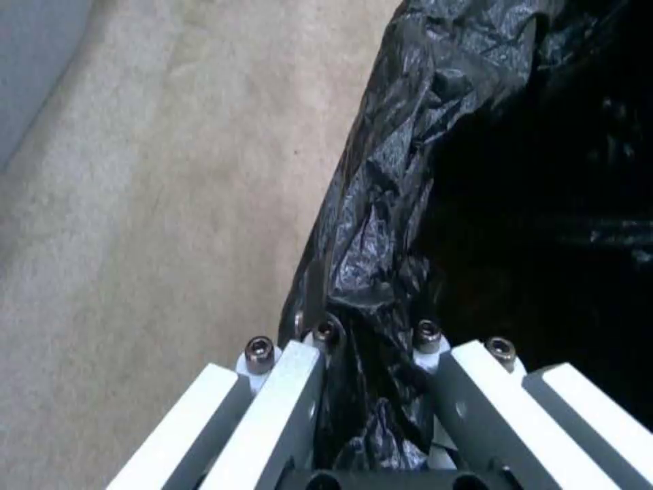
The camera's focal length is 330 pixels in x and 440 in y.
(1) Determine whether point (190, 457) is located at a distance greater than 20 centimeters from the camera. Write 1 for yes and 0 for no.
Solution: 0
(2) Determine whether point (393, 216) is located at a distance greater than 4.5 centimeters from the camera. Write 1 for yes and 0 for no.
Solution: 1
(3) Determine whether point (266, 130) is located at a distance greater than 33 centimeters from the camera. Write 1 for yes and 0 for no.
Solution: 1
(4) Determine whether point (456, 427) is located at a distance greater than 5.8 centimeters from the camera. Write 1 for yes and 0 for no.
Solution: 1
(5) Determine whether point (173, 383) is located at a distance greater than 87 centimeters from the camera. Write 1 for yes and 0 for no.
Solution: 0
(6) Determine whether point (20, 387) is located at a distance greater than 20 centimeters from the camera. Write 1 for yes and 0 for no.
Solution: 1
